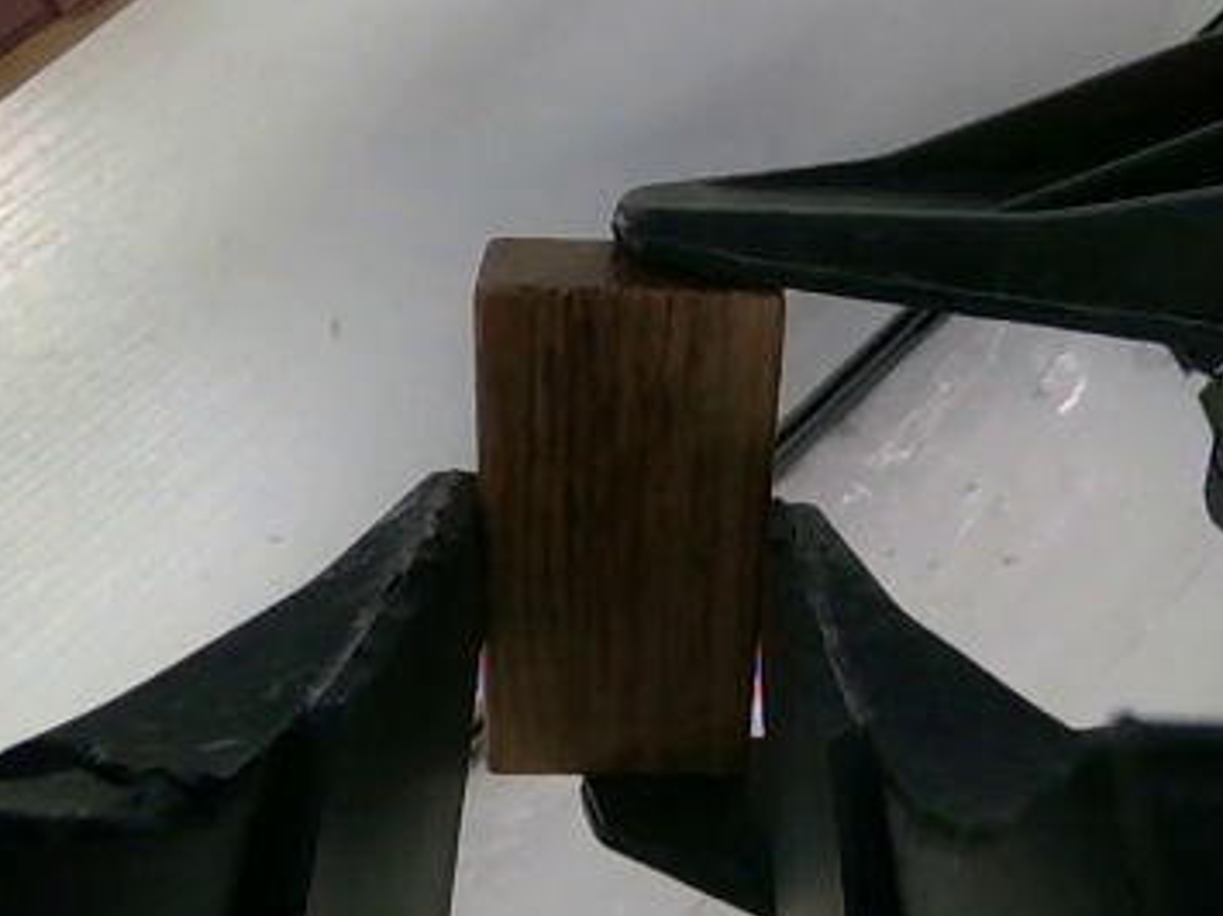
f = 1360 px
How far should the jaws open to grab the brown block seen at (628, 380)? about 29 mm
